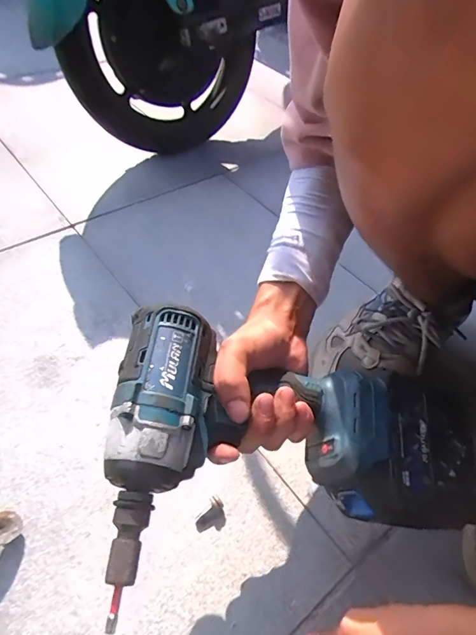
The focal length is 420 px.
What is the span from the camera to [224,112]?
33.55 inches

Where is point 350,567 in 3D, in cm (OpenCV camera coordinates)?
(10.4, 23.2, 38.6)

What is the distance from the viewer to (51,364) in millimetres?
502

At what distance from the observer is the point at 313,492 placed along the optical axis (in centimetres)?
42.6

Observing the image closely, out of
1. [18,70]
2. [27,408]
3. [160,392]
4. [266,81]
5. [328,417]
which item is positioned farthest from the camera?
[266,81]

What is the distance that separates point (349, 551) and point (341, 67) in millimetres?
402

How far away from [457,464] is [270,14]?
29.25 inches

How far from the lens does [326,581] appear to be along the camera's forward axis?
378mm

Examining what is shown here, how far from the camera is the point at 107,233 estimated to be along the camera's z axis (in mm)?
668

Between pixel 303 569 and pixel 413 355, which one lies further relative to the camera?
pixel 413 355

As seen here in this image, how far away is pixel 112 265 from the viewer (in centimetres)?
65.1

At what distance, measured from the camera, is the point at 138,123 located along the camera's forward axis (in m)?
0.79

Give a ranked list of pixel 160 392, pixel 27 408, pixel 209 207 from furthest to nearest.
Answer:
pixel 209 207, pixel 27 408, pixel 160 392

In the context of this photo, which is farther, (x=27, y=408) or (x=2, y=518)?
(x=27, y=408)

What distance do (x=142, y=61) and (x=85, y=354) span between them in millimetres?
497

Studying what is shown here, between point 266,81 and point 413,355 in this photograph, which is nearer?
point 413,355

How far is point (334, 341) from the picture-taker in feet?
1.63

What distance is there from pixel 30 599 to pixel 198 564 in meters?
0.14

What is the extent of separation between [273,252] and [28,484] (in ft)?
1.08

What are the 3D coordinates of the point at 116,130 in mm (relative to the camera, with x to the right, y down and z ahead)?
(-218, -336, 747)

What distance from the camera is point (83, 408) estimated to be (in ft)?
1.54

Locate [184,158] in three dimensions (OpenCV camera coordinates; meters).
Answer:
(-0.104, -0.309, 0.812)

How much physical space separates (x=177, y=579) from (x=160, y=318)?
0.24 metres
